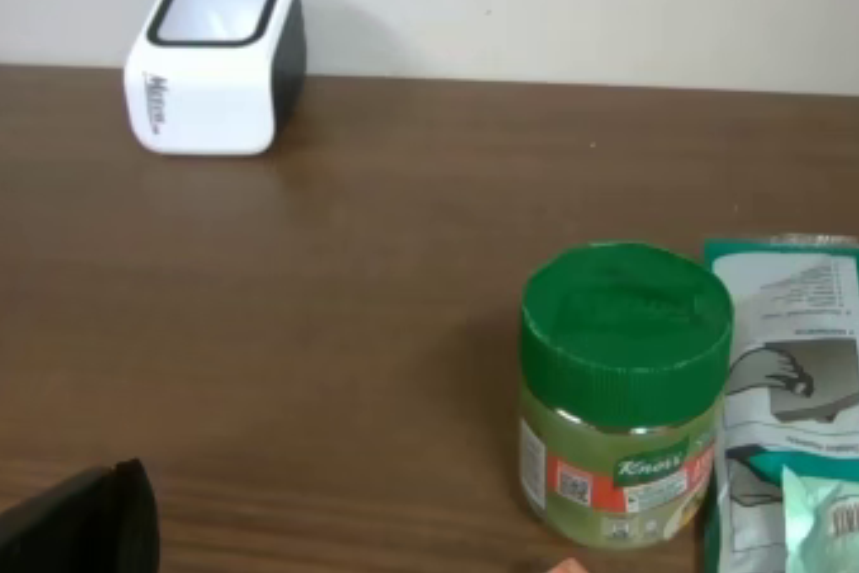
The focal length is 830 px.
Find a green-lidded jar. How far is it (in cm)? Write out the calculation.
Location: (629, 310)
Opposite edges: (623, 546), (628, 245)
Size in the image = √((628 − 623)² + (546 − 245)²) = 301 px
Physical size ≈ 9.8 cm
Depth = focal length × physical size ÷ size in the image = 830 × 9.8 ÷ 301 = 27.0 cm
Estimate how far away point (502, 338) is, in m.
0.369
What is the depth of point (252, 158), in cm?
50.9
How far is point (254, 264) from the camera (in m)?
0.413
